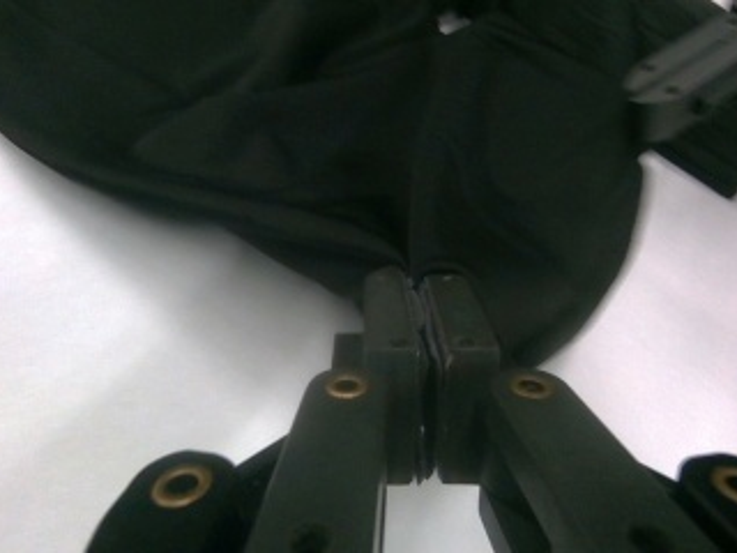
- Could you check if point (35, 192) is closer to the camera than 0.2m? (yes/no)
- Yes.
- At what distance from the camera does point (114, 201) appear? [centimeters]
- Approx. 16.0cm.
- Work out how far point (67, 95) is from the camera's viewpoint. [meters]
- Approx. 0.172m.
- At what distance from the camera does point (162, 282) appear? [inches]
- Approx. 6.0in.
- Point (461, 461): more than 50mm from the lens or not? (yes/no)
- Yes.
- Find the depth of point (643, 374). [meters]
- Approx. 0.186m.
